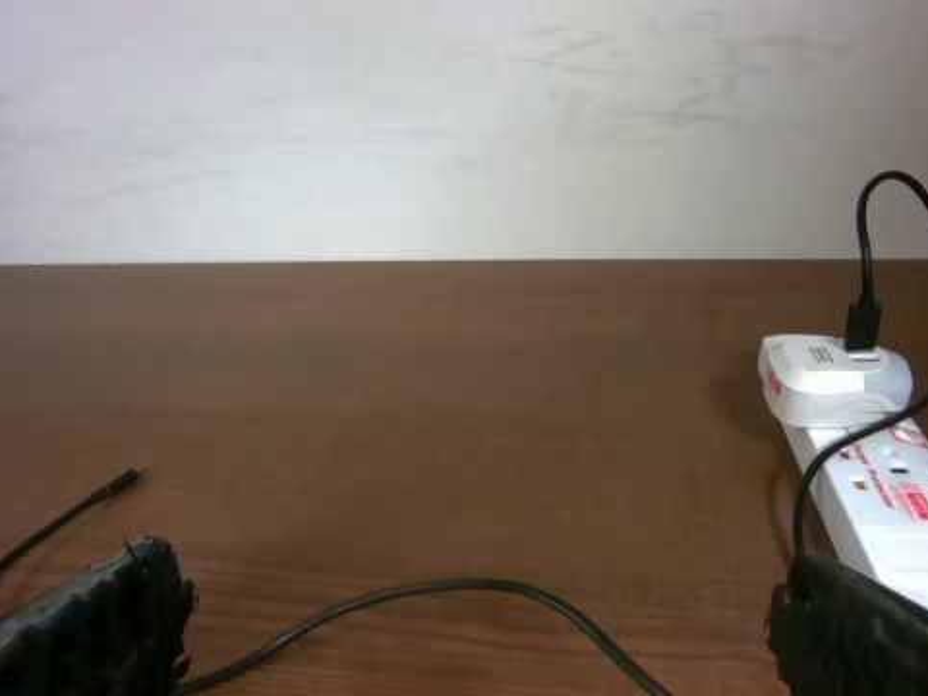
The white adapter at (915, 540) sits 27 centimetres from the camera.
To grasp the white adapter at (915, 540), the jaws have to slide right.
